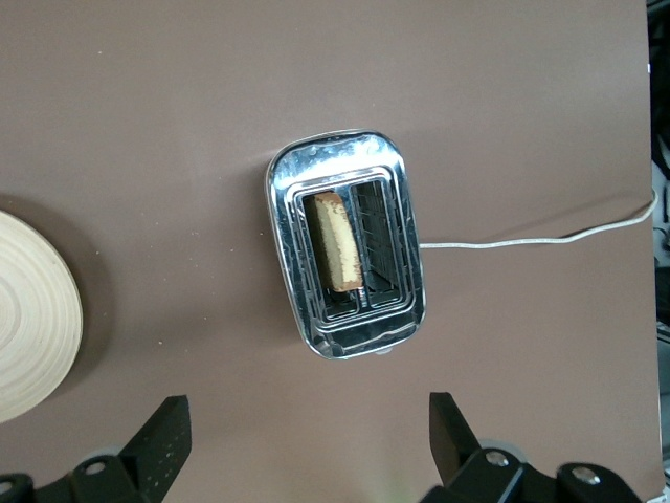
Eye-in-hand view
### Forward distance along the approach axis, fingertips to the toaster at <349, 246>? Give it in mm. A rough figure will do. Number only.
237

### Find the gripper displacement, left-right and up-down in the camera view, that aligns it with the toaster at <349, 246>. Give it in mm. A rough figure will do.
24 right, 39 up

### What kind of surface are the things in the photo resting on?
A plain brown tabletop

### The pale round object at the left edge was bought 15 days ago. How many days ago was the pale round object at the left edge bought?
15 days ago

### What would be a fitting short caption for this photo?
Bread in a chrome toaster, from above

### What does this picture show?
A shiny metal toaster with a slice of bread in one slot sits on a plain brown surface, with a pale round object at the left and black gripper fingers at the bottom.

